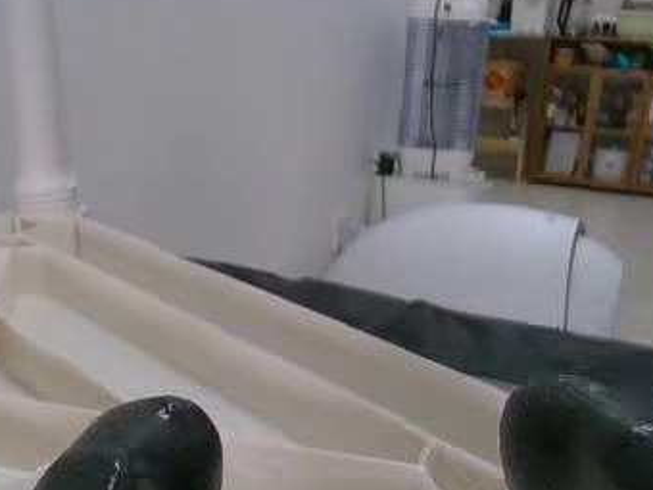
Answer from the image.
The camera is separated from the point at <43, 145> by 52.9 centimeters.
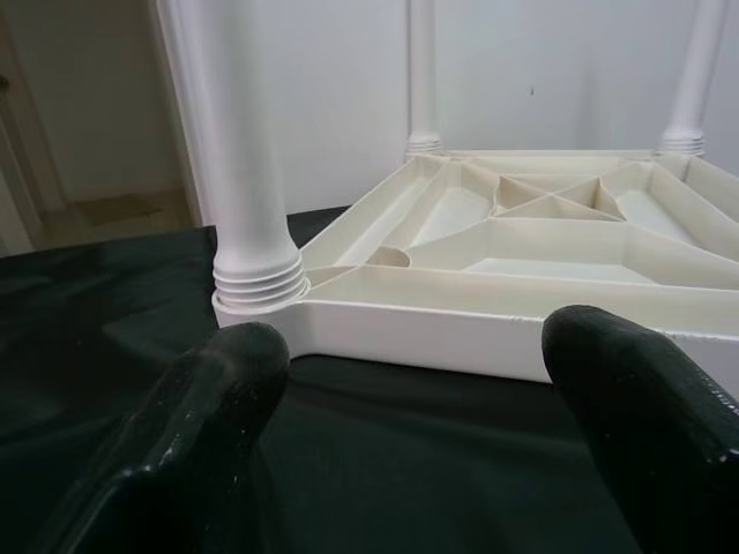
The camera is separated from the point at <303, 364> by 28.6 centimeters.
